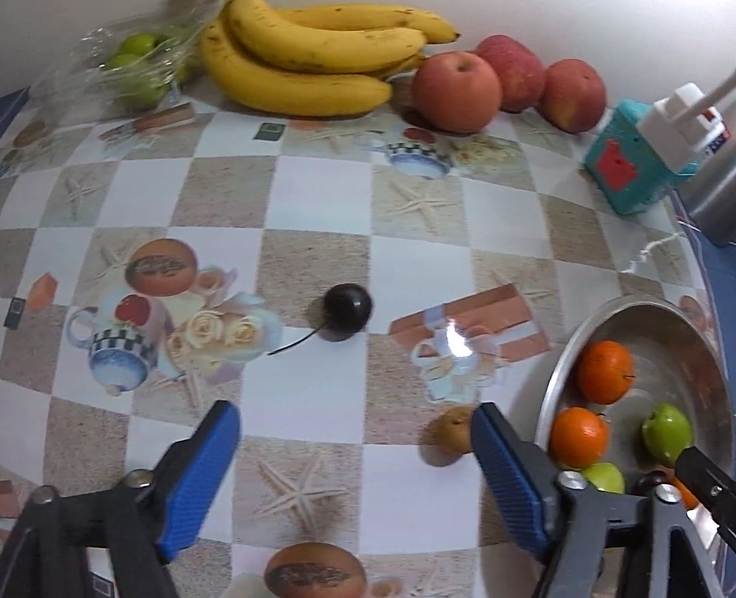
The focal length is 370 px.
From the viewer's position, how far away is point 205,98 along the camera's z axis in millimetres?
272

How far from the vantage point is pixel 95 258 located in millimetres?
199

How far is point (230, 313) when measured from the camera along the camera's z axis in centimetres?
19.9

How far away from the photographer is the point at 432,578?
15.4 centimetres

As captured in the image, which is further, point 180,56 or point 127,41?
point 127,41

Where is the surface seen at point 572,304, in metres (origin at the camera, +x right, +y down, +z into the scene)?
(0.144, 0.004, 0.228)

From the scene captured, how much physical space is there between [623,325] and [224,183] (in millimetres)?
293

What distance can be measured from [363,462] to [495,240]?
16.6cm

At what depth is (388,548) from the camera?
0.16 metres

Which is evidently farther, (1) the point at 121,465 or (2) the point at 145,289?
(2) the point at 145,289

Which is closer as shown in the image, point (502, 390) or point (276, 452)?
point (276, 452)

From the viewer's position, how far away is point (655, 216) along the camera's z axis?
0.951ft

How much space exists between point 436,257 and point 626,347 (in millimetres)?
159

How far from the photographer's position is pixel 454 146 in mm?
271

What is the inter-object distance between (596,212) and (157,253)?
346mm

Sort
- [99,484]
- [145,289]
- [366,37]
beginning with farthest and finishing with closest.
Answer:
[366,37], [145,289], [99,484]

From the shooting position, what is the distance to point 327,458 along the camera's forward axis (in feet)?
0.58

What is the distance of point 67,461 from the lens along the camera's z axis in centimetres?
14.8

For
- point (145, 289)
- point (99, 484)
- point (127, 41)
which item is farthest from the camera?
point (127, 41)

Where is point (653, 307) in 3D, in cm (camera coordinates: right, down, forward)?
(20.5, 0.5, 20.3)

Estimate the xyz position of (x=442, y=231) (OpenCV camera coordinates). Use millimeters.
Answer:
(50, -45, 235)

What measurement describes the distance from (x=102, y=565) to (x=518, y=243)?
34.4cm

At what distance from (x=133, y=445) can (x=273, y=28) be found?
0.30 m
